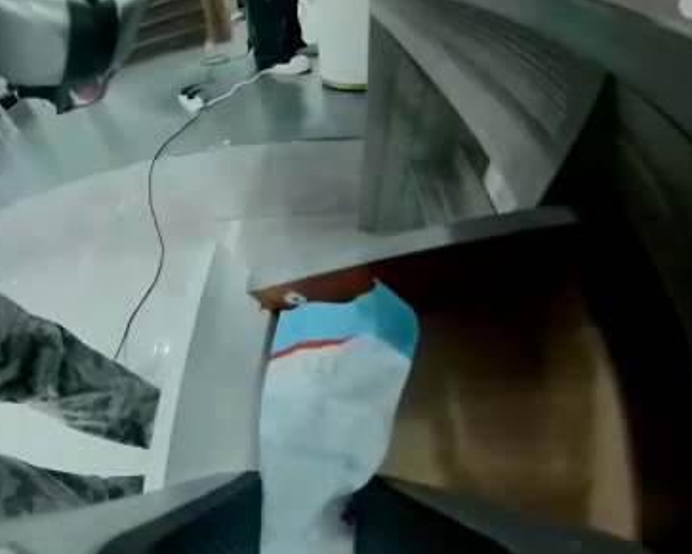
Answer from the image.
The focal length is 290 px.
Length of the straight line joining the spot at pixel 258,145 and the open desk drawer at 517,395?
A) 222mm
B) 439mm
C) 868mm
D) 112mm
C
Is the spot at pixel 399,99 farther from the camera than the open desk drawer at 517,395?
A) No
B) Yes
B
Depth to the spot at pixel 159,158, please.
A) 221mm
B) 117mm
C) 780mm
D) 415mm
C
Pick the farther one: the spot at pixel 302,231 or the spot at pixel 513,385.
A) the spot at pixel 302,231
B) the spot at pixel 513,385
A
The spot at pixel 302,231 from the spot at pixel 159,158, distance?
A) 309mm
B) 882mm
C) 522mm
C
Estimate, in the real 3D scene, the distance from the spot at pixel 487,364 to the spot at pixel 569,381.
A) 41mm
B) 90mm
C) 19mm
A
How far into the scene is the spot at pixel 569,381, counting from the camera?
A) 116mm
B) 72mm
A
